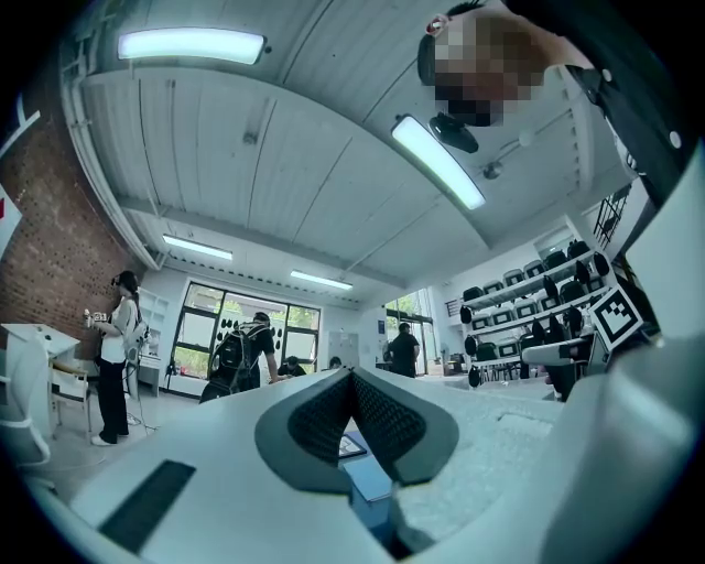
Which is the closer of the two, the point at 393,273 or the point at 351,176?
the point at 351,176

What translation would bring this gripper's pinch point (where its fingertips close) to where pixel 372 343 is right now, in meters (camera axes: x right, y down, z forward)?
(0.667, 1.869, 5.110)

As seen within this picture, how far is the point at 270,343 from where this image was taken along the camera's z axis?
134.4 centimetres

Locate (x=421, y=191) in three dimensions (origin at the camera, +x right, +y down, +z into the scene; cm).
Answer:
(79.7, -107.3, 169.5)

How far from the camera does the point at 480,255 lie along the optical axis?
97.79 inches

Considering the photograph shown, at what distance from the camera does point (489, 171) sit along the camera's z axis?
1049 mm

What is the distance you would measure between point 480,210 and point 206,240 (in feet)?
14.54

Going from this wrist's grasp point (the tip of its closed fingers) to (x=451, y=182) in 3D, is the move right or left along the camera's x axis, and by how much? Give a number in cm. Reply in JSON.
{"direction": "right", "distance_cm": 87.6}

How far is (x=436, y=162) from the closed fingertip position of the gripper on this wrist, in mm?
1568

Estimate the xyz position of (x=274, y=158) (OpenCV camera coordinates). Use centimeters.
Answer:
(-77.1, -126.2, 134.5)

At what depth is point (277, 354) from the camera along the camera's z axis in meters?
3.78

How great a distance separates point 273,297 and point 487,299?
177.66 inches

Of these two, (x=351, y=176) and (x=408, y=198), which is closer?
(x=351, y=176)

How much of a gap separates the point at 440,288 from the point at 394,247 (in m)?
6.10

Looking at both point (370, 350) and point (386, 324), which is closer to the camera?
point (370, 350)

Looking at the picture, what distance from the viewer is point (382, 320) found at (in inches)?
228.19

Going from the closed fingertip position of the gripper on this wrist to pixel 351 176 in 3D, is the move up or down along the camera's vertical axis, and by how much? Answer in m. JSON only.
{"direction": "up", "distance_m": 1.190}

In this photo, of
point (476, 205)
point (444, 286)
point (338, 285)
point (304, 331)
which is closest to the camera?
point (476, 205)

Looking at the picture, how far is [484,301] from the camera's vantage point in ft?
6.66

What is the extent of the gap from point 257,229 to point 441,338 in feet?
24.20

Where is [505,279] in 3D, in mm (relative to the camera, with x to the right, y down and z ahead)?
(2166, -69, 1876)

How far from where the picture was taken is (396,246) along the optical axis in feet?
8.69

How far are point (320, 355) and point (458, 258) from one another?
3954 millimetres

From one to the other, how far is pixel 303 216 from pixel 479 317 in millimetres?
2828

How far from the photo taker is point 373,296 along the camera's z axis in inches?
188.02

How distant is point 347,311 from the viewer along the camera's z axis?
5.16 m

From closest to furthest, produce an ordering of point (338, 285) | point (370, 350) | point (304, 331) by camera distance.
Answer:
point (338, 285)
point (304, 331)
point (370, 350)
